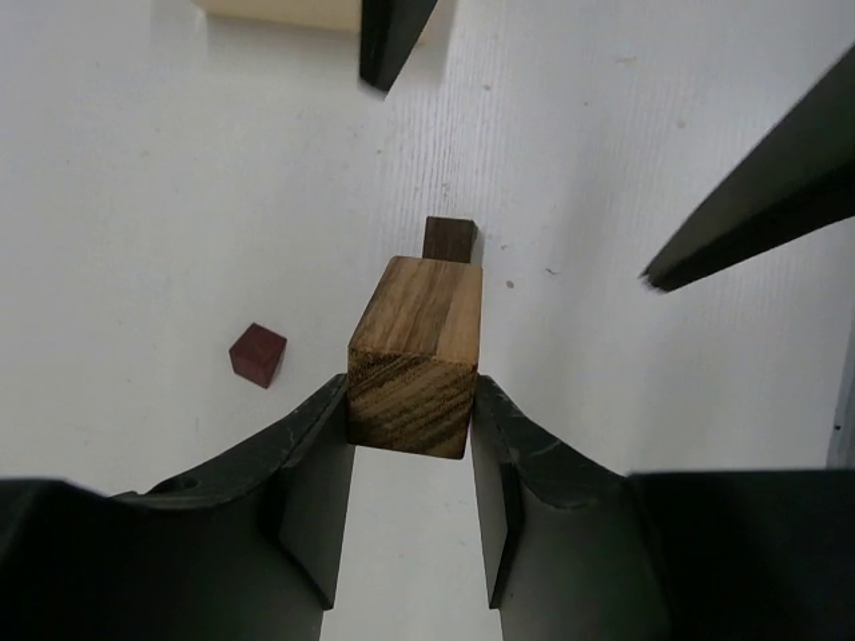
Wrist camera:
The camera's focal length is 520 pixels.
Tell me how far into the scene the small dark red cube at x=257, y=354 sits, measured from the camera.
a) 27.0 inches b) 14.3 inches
b)
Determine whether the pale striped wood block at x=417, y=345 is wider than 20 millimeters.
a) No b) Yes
b)
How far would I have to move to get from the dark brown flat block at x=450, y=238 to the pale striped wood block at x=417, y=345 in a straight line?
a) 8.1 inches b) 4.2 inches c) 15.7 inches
a)
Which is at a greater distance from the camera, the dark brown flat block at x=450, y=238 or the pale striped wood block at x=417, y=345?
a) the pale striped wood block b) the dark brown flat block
b)
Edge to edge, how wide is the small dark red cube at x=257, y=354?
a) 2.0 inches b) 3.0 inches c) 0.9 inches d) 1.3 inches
d)
